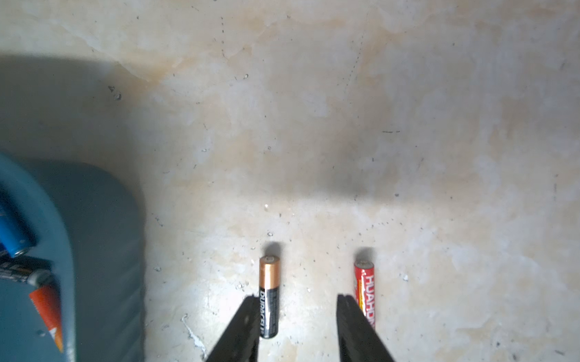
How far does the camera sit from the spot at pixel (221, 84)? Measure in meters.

0.154 m

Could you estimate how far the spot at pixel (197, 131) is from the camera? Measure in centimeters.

15.6 cm

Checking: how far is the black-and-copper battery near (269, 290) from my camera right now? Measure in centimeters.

15.1 cm

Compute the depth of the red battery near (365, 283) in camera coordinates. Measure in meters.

0.153 m

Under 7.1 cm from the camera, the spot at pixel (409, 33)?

no

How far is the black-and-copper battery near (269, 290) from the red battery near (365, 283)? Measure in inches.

2.5 in

